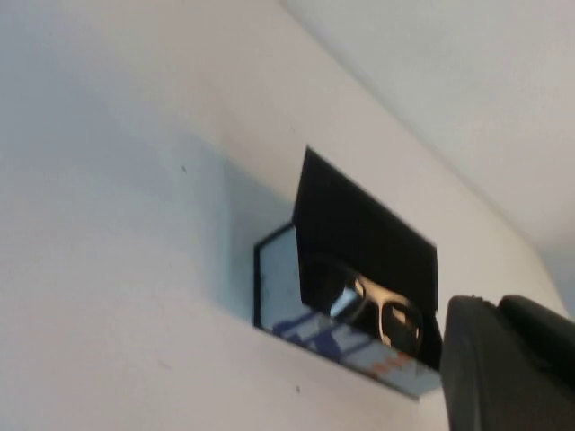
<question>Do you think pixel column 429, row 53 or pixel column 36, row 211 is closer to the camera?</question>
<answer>pixel column 36, row 211</answer>
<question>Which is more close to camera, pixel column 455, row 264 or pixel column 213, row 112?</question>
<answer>pixel column 213, row 112</answer>
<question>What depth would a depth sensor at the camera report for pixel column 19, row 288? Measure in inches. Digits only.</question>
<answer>9.8</answer>
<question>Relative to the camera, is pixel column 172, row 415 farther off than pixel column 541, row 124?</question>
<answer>No.</answer>
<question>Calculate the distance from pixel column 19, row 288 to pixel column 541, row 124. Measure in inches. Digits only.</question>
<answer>30.0</answer>
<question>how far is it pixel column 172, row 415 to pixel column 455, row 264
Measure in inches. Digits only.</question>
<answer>18.4</answer>
